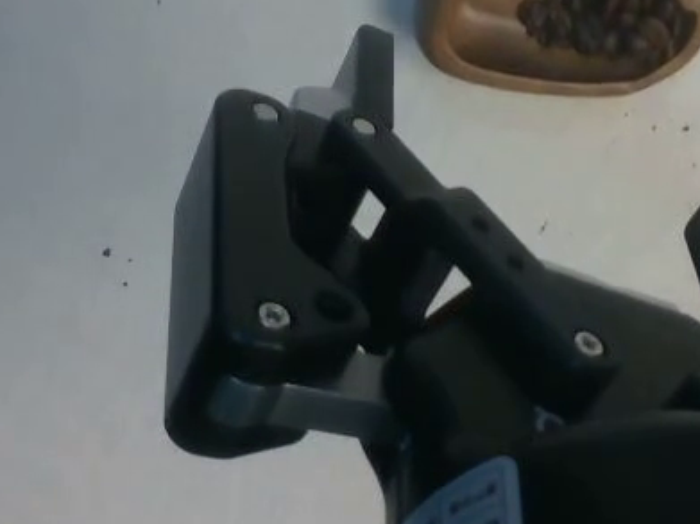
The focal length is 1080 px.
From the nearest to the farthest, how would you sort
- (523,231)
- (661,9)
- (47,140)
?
1. (661,9)
2. (47,140)
3. (523,231)

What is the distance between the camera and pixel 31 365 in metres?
0.454

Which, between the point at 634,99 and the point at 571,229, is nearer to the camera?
the point at 634,99

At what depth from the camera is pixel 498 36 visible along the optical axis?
1.184ft

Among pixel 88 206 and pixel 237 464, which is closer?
pixel 88 206

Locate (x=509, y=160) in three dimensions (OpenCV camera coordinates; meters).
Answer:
(0.059, -0.038, 0.401)

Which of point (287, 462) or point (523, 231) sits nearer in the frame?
point (523, 231)

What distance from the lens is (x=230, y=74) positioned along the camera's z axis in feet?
1.218

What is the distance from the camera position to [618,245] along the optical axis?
432 mm

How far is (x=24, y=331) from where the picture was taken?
1.448 feet

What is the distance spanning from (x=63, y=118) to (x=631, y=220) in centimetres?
21.5

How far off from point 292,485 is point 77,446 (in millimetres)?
100

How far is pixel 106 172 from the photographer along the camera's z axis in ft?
1.294

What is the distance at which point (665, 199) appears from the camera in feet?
1.371

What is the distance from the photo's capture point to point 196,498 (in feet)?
1.696

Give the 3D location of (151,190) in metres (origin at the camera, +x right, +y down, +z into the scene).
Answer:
(-0.072, -0.026, 0.400)

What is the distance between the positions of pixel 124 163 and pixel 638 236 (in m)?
0.200

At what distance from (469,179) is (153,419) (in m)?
0.180

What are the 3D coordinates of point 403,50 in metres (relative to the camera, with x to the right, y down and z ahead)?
(0.018, -0.072, 0.369)

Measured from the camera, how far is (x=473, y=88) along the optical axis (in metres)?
0.380

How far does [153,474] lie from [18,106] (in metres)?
0.199

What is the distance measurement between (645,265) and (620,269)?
10mm

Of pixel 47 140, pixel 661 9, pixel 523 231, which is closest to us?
pixel 661 9
